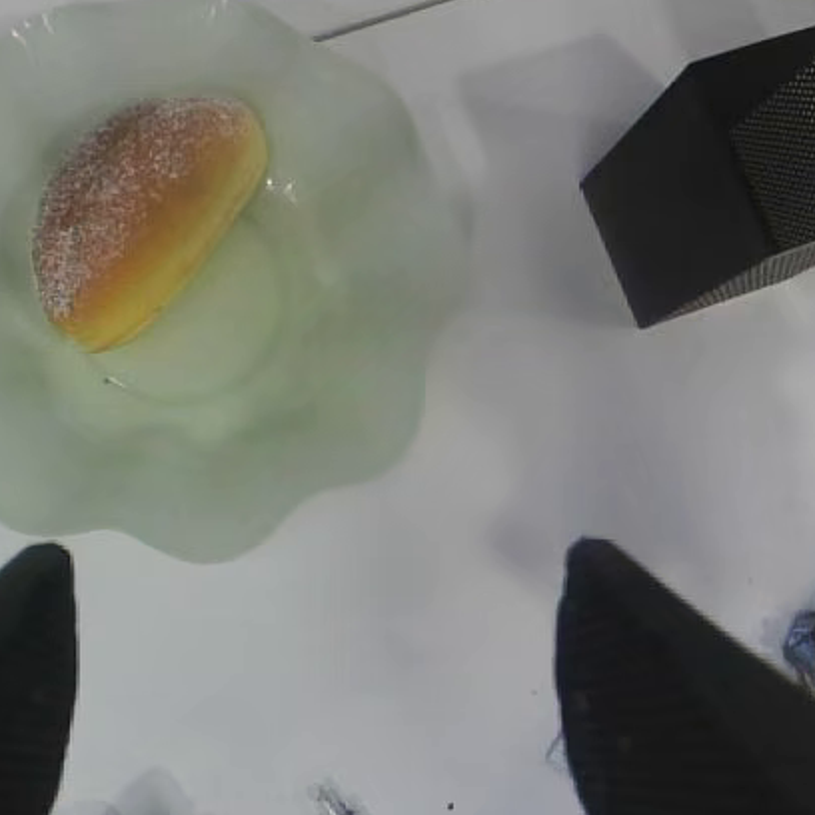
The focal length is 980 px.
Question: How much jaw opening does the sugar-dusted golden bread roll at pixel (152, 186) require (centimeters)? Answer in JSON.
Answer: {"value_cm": 6.4}

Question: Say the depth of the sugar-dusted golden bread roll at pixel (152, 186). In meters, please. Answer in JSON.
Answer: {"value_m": 0.358}

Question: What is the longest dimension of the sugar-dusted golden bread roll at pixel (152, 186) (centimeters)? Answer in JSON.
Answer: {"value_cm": 10.8}

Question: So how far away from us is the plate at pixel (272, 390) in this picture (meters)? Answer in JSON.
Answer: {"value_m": 0.409}

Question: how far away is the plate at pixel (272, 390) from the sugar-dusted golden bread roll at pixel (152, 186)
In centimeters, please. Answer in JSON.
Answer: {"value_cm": 10.1}

